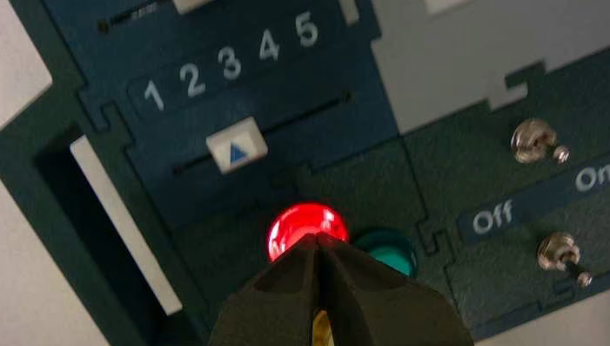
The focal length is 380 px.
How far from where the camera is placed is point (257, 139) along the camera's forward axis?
133 millimetres

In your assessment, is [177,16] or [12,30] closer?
[177,16]

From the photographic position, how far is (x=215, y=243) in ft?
0.493

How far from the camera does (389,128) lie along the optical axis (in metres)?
0.148

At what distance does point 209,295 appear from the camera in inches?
6.11

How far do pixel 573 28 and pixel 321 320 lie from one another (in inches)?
5.98

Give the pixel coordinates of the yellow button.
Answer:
[325, 335]

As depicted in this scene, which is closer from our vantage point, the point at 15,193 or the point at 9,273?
the point at 15,193

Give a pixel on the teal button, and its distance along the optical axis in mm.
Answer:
(388, 252), 152 mm

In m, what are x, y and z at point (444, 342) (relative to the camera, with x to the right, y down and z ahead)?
(0.026, 0.032, 0.070)

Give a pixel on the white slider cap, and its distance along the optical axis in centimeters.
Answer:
[237,145], 12.8 centimeters

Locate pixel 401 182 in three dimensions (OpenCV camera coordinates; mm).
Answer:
(39, 4, 153)

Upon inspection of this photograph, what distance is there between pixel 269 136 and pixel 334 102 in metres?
0.028

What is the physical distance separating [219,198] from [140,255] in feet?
0.401

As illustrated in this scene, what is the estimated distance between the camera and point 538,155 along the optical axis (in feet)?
0.512

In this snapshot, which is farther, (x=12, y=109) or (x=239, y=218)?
(x=12, y=109)

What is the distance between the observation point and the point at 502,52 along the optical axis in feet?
0.479

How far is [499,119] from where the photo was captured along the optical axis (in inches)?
5.98

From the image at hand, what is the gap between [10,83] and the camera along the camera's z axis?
20.6 centimetres
